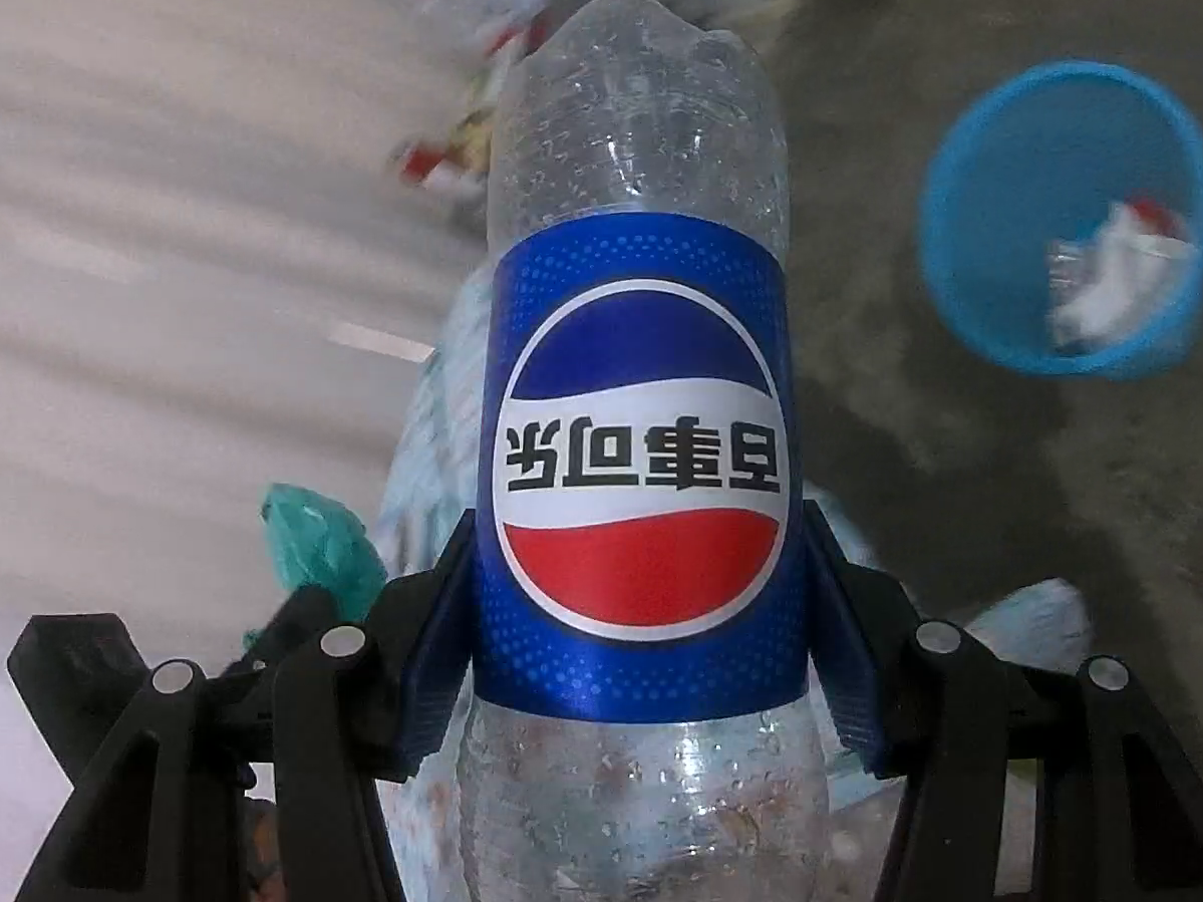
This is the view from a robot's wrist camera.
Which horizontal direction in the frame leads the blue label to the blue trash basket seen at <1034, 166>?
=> right
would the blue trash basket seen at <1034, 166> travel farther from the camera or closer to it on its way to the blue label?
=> closer
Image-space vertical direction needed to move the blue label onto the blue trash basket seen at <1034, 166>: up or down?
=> up
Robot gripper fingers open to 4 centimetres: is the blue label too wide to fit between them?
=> Yes
